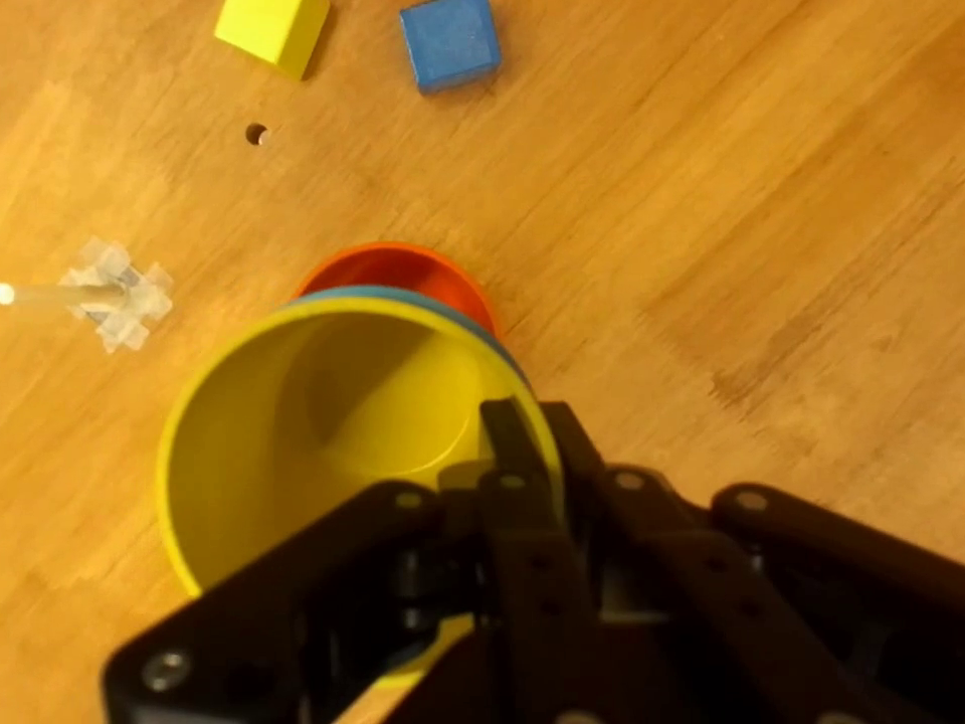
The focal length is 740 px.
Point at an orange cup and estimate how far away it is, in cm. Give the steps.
Pixel: (407, 264)
Edges: (322, 263), (487, 298)
Size in the image = sqrt((487 - 322)**2 + (298 - 263)**2) = 169 px
Physical size ~ 6.4 cm
Distance = focal length * physical size / size in the image = 740 * 6.4 / 169 = 28.0 cm
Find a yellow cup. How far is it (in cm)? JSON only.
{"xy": [331, 405], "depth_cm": 21.8}
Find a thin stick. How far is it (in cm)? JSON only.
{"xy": [108, 295], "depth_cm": 33.2}
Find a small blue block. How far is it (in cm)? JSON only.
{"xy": [451, 41], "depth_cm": 28.3}
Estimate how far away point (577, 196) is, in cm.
32.0
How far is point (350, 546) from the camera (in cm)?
10.7
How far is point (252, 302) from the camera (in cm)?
34.3
